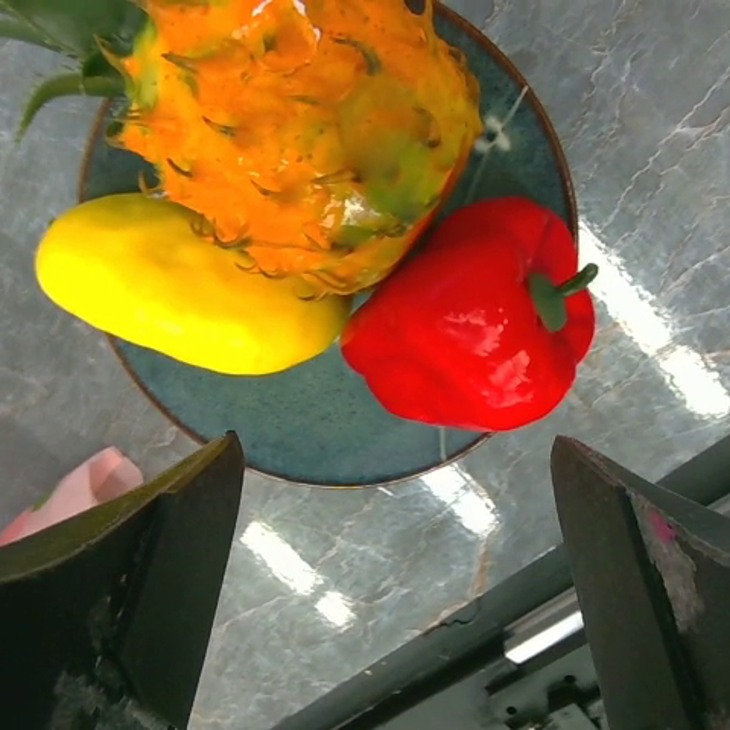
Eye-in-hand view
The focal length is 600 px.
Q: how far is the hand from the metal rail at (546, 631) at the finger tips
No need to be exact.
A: The gap from the gripper tips to the metal rail at (546, 631) is around 9 in.
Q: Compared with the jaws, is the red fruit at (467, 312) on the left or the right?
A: In the photo, the red fruit at (467, 312) is found to the right of the gripper.
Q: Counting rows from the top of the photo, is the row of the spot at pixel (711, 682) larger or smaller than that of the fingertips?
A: The row number is larger for the spot at pixel (711, 682).
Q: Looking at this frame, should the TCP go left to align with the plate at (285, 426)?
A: Yes.
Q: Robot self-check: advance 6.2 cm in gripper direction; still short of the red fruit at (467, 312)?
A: No.
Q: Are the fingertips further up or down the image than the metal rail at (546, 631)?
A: The fingertips are further up in the image.
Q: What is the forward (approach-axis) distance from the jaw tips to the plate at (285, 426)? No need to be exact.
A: The forward offset of the plate at (285, 426) from the gripper's fingertips along the gripper's axis is 3 in.
